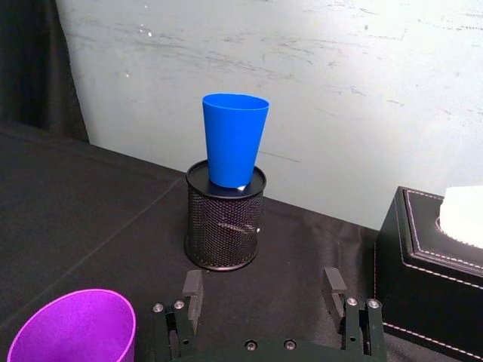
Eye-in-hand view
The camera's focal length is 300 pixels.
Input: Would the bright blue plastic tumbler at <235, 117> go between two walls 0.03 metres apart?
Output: No
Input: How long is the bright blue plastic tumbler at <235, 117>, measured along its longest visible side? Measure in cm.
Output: 9.5 centimetres
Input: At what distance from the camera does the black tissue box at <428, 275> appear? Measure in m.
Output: 0.231 metres
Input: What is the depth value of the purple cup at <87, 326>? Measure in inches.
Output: 8.7 inches
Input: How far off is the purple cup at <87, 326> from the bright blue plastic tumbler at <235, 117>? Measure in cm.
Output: 19.9 centimetres
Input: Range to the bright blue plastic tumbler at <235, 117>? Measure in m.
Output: 0.250 metres
